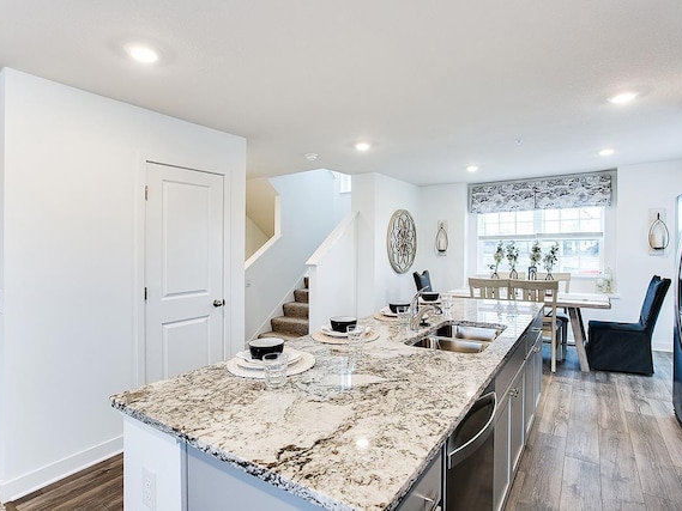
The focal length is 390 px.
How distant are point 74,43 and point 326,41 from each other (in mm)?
1188

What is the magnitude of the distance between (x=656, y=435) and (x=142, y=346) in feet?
11.9

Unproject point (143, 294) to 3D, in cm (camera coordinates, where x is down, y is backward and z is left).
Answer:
(27, -264, 134)

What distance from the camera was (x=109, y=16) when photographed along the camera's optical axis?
1616 mm

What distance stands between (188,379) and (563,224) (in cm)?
571

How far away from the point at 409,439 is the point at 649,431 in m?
2.98

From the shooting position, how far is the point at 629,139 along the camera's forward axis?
3.66 meters

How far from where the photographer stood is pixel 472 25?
174cm

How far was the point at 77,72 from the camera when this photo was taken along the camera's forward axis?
2123 mm

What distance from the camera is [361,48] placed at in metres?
1.93

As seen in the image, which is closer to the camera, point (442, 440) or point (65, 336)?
point (442, 440)

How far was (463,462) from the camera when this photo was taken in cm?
120

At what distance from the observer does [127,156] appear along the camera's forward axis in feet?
8.45

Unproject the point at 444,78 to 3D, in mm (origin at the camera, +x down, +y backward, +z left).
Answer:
(-1021, -2284, -592)

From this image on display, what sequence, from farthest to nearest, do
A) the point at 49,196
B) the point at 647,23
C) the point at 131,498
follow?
1. the point at 49,196
2. the point at 647,23
3. the point at 131,498

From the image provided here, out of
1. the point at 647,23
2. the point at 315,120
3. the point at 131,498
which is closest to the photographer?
the point at 131,498

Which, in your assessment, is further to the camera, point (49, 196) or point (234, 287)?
point (234, 287)

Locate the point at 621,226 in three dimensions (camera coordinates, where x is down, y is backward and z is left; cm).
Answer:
(-36, -500, -350)

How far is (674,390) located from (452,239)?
347 centimetres

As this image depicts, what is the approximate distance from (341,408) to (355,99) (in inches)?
82.5

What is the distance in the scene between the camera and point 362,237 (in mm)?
5172

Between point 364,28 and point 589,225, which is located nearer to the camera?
point 364,28

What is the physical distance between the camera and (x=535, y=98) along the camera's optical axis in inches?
103
